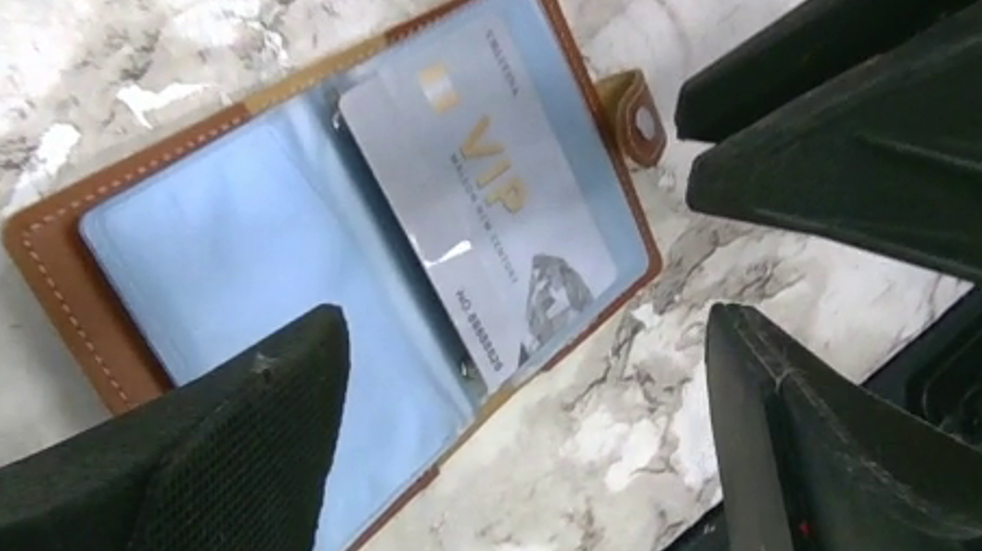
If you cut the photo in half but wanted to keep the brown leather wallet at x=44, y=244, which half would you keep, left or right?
left
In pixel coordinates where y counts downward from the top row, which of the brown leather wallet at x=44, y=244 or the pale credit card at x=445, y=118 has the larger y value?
the brown leather wallet
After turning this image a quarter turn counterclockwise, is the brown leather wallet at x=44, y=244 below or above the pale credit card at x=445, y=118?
below
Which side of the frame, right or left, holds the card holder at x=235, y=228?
left
